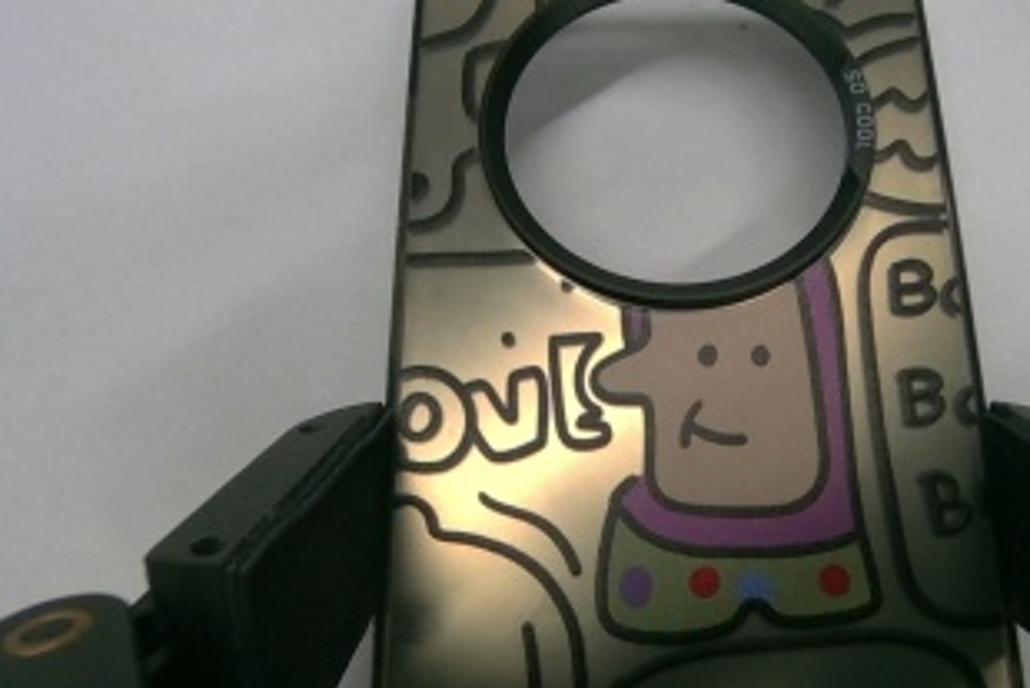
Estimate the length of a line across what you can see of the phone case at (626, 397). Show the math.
Actual size ≈ 7.1 cm
Edge pixels: (393, 397), (981, 397)
Size in pixels = 981 − 393 = 588 px
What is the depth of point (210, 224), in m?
0.12
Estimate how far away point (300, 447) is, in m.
0.08
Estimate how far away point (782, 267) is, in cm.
8.9
